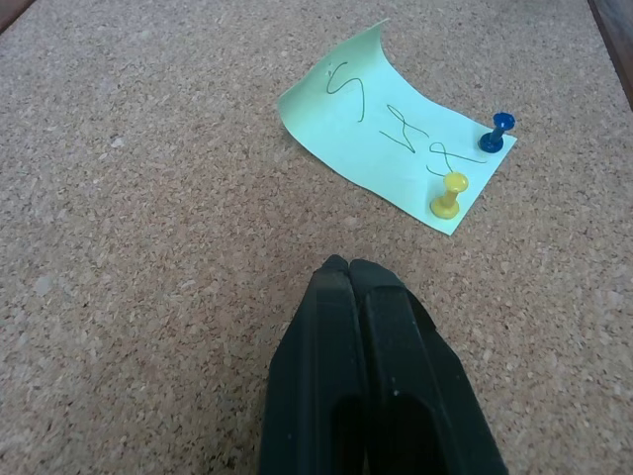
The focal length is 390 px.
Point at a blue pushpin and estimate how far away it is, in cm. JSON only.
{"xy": [495, 132], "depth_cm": 12.6}
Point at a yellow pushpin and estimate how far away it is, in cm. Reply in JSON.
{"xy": [450, 193], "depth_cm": 11.0}
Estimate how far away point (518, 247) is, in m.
0.112
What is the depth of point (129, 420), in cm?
8.9
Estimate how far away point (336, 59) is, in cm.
13.6
